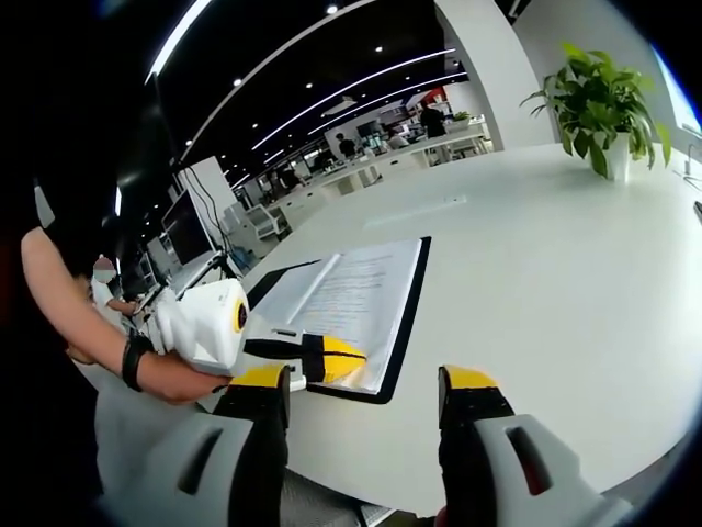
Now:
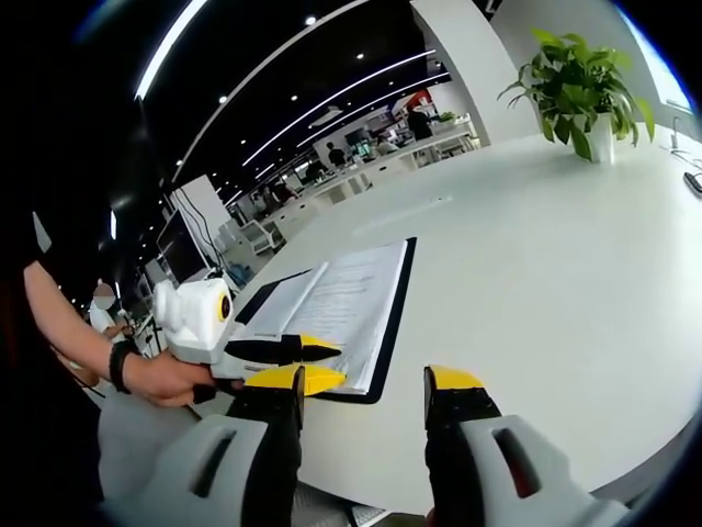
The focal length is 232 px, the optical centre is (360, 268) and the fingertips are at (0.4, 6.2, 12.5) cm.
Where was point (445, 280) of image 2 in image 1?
[460, 282]
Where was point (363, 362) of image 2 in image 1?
[375, 360]
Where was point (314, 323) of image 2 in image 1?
[324, 317]
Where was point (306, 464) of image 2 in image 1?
[308, 463]
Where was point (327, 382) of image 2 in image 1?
[338, 379]
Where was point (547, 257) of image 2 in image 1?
[561, 270]
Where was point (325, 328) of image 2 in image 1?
[336, 323]
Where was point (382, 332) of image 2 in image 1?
[395, 329]
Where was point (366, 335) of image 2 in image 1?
[379, 332]
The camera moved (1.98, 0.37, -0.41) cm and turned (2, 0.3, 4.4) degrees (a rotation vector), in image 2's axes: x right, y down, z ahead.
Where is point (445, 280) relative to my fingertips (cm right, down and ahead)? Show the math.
Same point in image 1: (460, 282)
Lens distortion: too large to triangulate
Estimated depth ≈ 28.4 cm
Right of the camera ≈ 11.0 cm
Down from the camera ≈ 1.5 cm
Offset = (right, down, depth) - fingertips = (11.0, 1.5, 28.4) - (0.4, 6.2, 12.5) = (10.6, -4.7, 15.9) cm
Between the fingers? no
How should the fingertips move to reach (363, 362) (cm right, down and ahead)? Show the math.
Same point in image 1: (375, 360)
Lens distortion: too large to triangulate
Estimated depth ≈ 22.6 cm
Right of the camera ≈ 0.3 cm
Down from the camera ≈ 9.7 cm
Offset = (right, down, depth) - fingertips = (0.3, 9.7, 22.6) - (0.4, 6.2, 12.5) = (-0.1, 3.5, 10.1) cm
Between the fingers? no
